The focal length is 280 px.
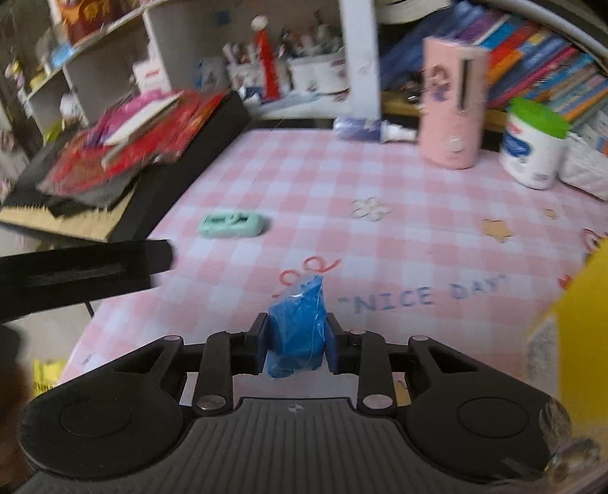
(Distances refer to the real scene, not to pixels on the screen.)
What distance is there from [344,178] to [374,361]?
0.285m

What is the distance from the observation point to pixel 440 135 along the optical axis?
29.8cm

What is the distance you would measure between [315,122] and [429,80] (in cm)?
24.0

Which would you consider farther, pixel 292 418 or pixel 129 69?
pixel 129 69

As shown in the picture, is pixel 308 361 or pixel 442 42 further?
pixel 442 42

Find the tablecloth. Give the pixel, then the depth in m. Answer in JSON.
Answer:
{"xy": [380, 247], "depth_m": 0.253}

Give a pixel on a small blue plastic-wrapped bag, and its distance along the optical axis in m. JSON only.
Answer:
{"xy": [297, 323], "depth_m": 0.123}

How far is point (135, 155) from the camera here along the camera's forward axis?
35.4cm

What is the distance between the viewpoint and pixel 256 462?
0.040 m

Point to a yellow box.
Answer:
[570,334]

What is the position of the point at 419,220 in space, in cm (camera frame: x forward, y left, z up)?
(26.7, -12.8, 3.3)

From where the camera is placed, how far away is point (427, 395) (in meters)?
0.056

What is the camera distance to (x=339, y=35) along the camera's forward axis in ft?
1.553

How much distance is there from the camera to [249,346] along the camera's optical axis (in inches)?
3.74

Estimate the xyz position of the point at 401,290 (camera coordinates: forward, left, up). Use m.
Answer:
(0.220, -0.089, -0.031)

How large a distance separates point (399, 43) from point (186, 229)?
16.95 inches

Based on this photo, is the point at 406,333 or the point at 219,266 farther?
the point at 219,266

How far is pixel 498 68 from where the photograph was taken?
0.967 ft

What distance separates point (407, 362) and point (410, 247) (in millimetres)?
183

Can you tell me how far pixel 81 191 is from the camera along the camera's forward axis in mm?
329
